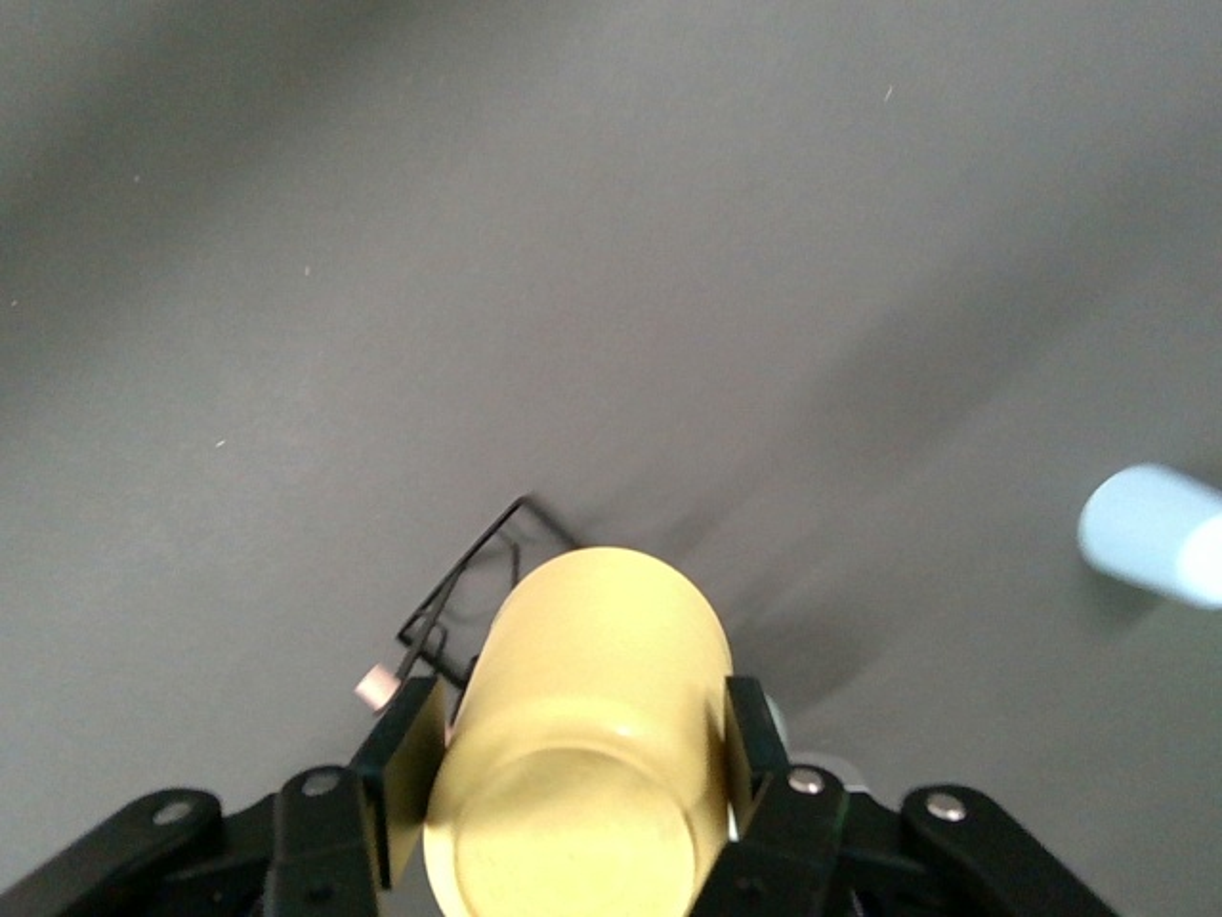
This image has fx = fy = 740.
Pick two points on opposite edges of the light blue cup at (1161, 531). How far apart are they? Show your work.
Actual size ≈ 8.0 cm
Edge pixels: (1141, 586), (1183, 474)
Apparent size = √((1183 - 1141)² + (586 - 474)²) = 120 px
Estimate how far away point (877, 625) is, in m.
0.520
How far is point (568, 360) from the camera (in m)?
0.477
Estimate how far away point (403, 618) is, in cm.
50.9
